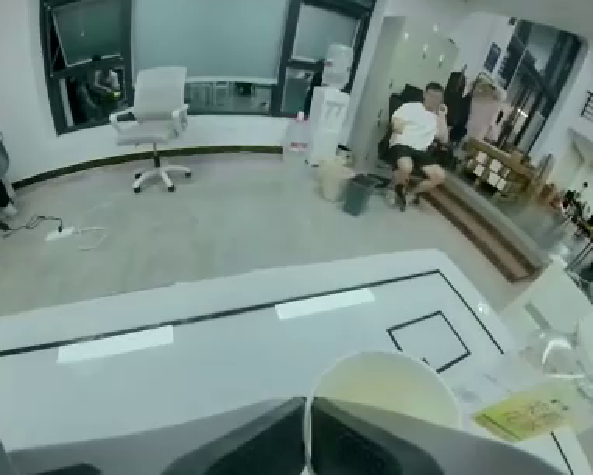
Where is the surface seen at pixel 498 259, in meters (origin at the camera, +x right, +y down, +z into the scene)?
(1.965, 0.128, 1.832)

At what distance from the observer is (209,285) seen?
0.250 m

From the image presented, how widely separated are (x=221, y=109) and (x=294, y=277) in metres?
3.078

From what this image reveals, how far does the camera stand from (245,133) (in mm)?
2663

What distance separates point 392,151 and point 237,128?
1.682 meters

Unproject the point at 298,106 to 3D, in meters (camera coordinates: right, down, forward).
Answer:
(0.005, -1.720, 2.992)

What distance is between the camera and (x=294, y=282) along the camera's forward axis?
27.0cm

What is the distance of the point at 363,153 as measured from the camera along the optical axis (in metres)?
2.805

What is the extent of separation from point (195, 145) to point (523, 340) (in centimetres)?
301.2

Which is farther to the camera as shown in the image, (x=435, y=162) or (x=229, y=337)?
(x=435, y=162)

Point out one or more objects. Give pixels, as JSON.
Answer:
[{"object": "pale paper cup", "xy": [394, 380]}]

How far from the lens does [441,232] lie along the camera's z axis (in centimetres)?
212.5

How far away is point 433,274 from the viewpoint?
0.318 m

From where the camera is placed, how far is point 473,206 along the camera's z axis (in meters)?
2.428

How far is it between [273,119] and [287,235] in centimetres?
188.9

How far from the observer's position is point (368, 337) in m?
0.224

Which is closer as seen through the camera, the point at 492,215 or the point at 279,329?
the point at 279,329

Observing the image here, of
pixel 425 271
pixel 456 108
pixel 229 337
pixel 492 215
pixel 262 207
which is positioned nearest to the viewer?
pixel 229 337
